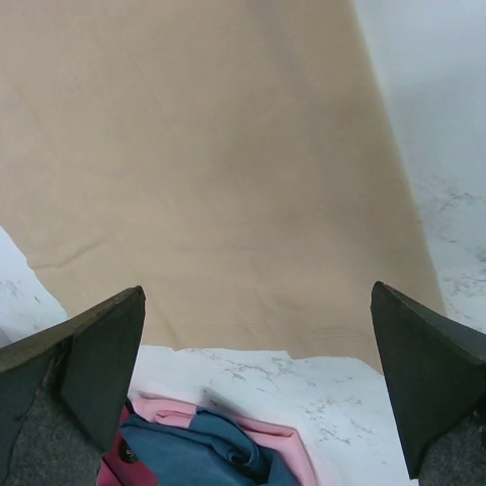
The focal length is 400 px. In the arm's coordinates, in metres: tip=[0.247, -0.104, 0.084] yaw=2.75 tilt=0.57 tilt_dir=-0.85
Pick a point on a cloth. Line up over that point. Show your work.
Cloth: at (157, 410)
Spot straight below the gripper: (329, 205)
Error right in the image ≈ -0.159 m
Error up in the image ≈ -0.292 m
Image right, in the arm's axes = (cos(yaw), sin(yaw)) = (cos(2.75), sin(2.75)) = (-0.924, 0.382)
Image up, in the arm's axes = (-sin(yaw), cos(yaw)) = (-0.382, -0.924)
Move = error right × image right + error up × image up = -0.159 × (-0.924, 0.382) + (-0.292) × (-0.382, -0.924) = (0.258, 0.209) m
Goal = tip + move = (0.247, -0.104) + (0.258, 0.209) = (0.505, 0.105) m
Distance to move = √(0.258² + 0.209²) = 0.332 m
Already lined up (within 0.02 m)? 0.332 ≥ 0.02, so no
